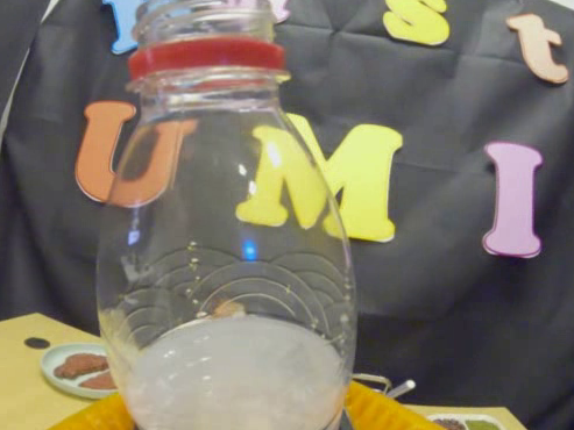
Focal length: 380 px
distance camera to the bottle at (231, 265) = 0.075 m
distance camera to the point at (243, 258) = 0.075 m
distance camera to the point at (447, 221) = 0.775 m
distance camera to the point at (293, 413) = 0.079 m
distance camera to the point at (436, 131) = 0.830 m
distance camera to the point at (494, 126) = 0.814 m
